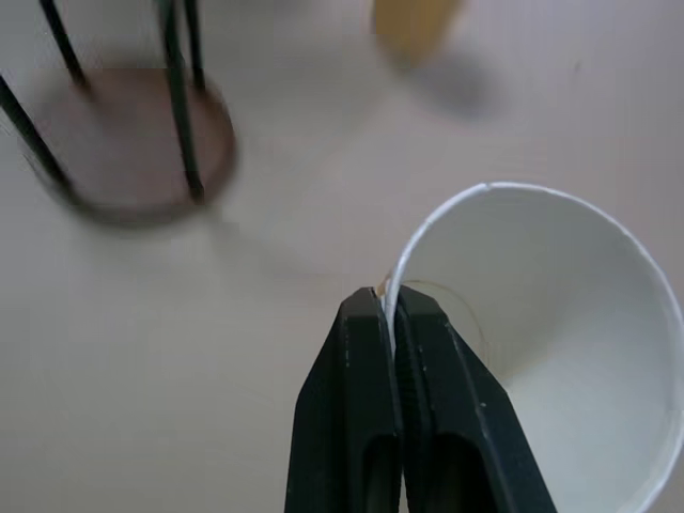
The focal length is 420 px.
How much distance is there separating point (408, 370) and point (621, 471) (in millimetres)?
59

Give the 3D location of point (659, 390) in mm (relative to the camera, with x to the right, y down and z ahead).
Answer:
(69, 29, 92)

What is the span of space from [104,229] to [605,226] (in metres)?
0.212

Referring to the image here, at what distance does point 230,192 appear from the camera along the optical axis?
23.7 cm

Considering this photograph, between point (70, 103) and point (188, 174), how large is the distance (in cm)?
8.2

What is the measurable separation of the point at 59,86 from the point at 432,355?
256mm

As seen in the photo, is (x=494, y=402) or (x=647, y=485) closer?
(x=494, y=402)

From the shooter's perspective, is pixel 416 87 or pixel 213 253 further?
pixel 416 87

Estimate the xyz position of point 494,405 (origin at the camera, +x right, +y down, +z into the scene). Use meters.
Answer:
(0.022, 0.021, 0.062)

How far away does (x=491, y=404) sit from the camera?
0.203ft

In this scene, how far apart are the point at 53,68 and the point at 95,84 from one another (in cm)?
2.3

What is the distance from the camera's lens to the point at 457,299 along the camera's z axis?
13.9 centimetres

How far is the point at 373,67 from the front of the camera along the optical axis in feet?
0.982

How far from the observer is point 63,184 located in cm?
21.0

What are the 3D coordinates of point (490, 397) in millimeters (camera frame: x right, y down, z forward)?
(22, 21, 63)

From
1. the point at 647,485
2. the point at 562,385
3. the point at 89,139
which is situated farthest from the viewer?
the point at 89,139

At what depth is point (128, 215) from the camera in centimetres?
21.5

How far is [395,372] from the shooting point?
0.072 metres

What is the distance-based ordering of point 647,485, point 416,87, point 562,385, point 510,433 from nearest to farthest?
point 510,433
point 647,485
point 562,385
point 416,87

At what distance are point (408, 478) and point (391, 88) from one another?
0.921 feet

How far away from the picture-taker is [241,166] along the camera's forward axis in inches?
9.61

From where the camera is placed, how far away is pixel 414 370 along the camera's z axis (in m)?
0.066

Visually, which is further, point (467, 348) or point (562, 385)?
point (562, 385)
